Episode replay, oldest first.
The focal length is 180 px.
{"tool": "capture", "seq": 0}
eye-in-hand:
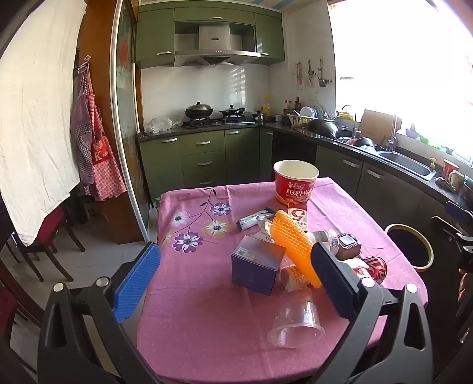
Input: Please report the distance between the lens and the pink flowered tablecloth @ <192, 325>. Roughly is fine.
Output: 0.2 m
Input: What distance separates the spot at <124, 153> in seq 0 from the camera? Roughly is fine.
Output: 1.0 m
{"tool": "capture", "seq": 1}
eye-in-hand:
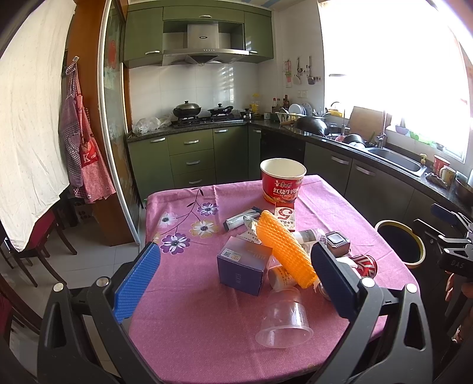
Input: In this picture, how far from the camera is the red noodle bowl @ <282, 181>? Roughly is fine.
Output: 0.5 m
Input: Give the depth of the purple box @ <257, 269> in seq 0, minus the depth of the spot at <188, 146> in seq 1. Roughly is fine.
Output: -1.5 m
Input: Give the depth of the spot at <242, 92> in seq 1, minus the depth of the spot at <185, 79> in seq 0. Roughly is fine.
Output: 0.3 m
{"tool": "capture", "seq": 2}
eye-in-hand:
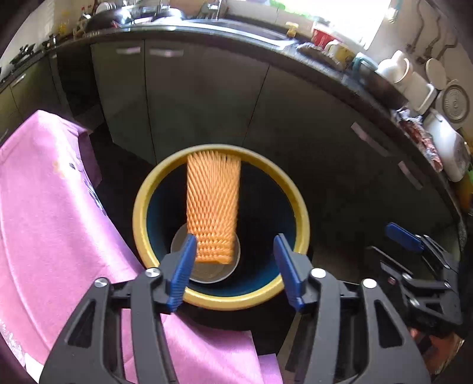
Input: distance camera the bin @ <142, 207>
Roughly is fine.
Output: 0.2 m
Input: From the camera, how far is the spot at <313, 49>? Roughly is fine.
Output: 0.3 m
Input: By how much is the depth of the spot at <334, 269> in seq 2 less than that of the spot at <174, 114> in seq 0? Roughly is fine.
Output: 1.1 m
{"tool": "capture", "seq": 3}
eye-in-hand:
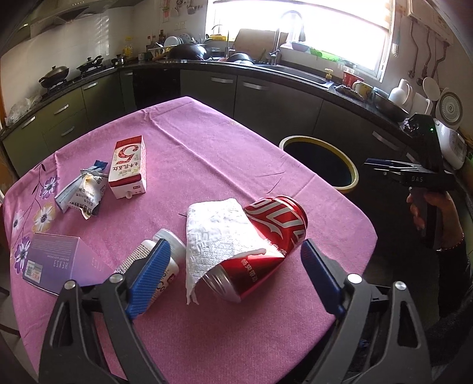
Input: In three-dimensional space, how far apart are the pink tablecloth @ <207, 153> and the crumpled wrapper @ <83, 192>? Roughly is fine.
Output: 0.2 m
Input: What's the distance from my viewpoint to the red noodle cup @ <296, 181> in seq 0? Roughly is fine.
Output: 0.5 m
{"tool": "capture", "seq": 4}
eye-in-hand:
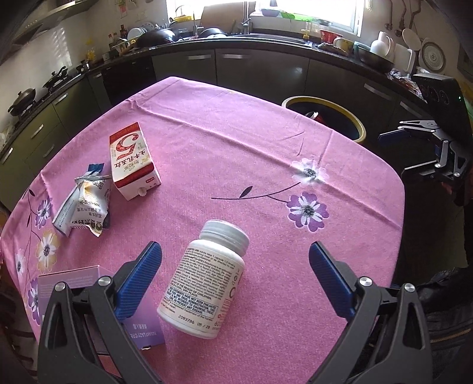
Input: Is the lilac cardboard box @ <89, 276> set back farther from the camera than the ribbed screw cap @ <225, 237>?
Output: no
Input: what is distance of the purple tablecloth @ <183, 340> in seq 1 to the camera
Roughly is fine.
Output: 0.2 m
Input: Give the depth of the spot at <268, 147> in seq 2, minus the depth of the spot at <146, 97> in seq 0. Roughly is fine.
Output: -1.2 m
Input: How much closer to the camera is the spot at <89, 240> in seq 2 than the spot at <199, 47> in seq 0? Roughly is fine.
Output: 1.3 m
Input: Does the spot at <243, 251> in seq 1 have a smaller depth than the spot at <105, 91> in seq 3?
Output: yes
